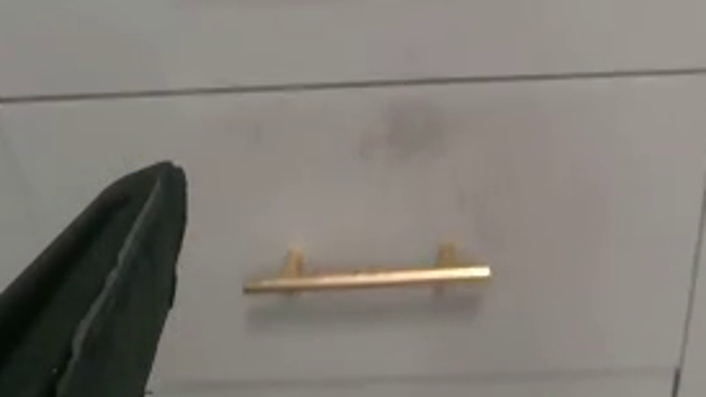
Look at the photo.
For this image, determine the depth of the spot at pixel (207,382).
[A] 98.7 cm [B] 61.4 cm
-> B
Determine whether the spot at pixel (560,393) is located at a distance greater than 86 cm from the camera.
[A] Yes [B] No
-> B
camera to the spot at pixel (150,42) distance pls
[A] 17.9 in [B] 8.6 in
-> A
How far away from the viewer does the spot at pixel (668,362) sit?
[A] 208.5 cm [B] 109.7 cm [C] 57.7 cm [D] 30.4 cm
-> C
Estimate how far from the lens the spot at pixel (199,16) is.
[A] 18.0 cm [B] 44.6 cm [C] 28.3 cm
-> B
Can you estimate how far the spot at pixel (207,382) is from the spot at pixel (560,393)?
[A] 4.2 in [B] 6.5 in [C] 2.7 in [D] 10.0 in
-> D
